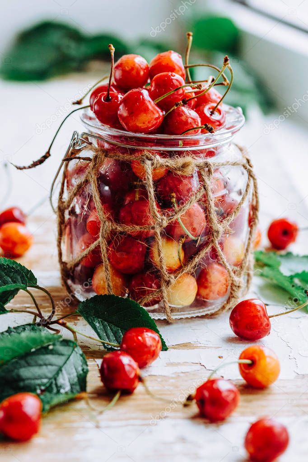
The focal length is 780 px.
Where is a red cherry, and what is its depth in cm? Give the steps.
Position in the image: (217, 399)
Edge pixels: (200, 412), (235, 386)
Apparent size = √((235 - 200)² + (412 - 386)²) = 44 px
Actual size ≈ 2.0 cm
Depth = focal length · actual size / apparent size = 780 · 2.0 / 44 = 35.5 cm
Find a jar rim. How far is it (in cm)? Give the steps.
Position in the image: (163, 138)
Edge pixels: (90, 133), (241, 127)
Apparent size = √((241 - 90)² + (133 - 127)²) = 151 px
Actual size ≈ 7.9 cm
Depth = focal length · actual size / apparent size = 780 · 7.9 / 151 = 40.8 cm
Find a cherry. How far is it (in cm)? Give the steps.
Position in the image: (139, 112)
Edge pixels: (125, 95), (153, 129)
Apparent size = √((153 - 125)² + (129 - 95)²) = 44 px
Actual size ≈ 2.3 cm
Depth = focal length · actual size / apparent size = 780 · 2.3 / 44 = 40.8 cm
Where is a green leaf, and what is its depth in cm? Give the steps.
Position in the image: (115, 317)
Edge pixels: (78, 308), (158, 330)
Apparent size = √((158 - 78)² + (330 - 308)²) = 83 px
Actual size ≈ 4.2 cm
Depth = focal length · actual size / apparent size = 780 · 4.2 / 83 = 39.5 cm
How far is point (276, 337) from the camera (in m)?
0.43
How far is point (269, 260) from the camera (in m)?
0.50
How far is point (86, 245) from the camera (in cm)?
42.9
